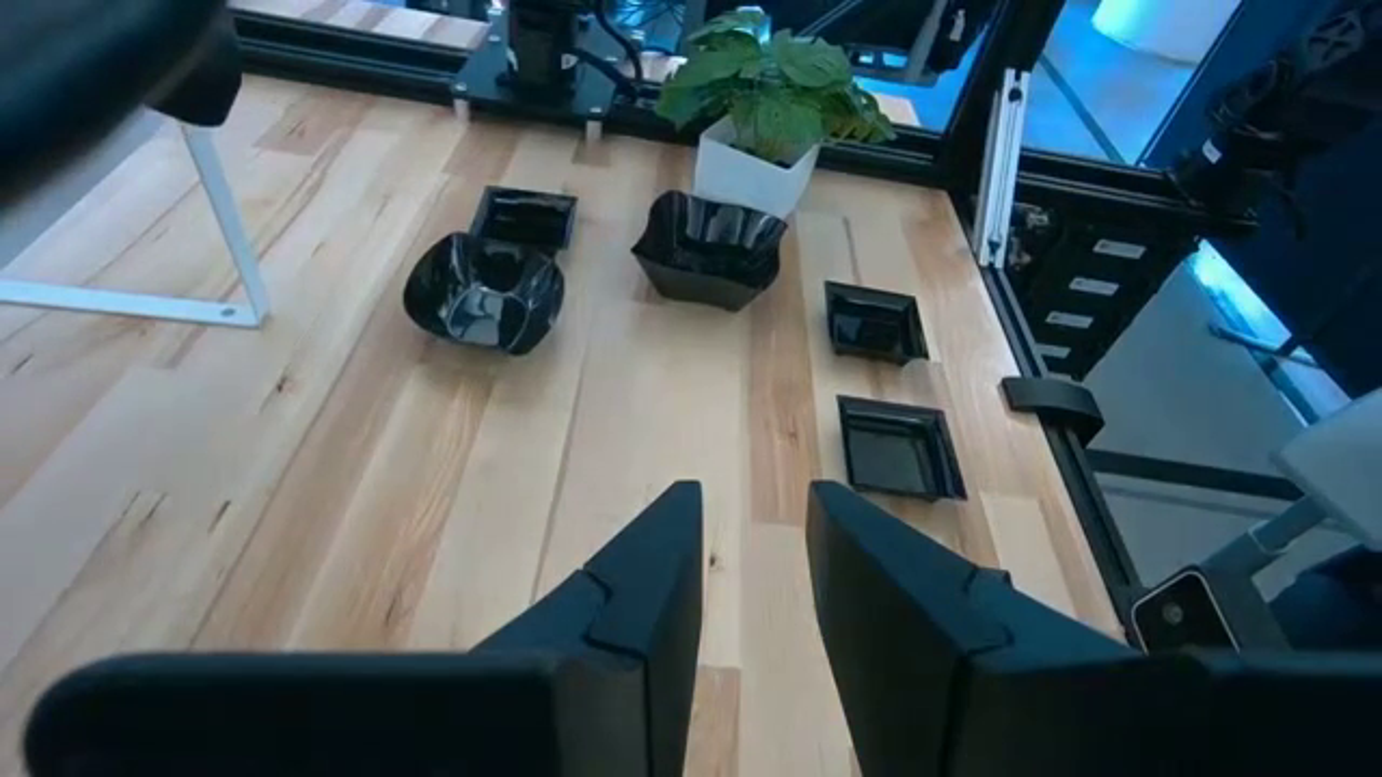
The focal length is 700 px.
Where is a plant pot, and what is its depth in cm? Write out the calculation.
Location: (752, 167)
Opposite edges: (695, 153), (807, 185)
Apparent size = sqrt((807 - 695)**2 + (185 - 153)**2) = 116 px
Physical size ~ 8.0 cm
Distance from the camera = focal length * physical size / apparent size = 700 * 8.0 / 116 = 48.3 cm
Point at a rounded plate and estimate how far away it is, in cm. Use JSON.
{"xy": [484, 292], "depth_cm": 39.9}
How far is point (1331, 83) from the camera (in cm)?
51.3
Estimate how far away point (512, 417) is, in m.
0.362
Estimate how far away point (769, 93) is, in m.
0.427
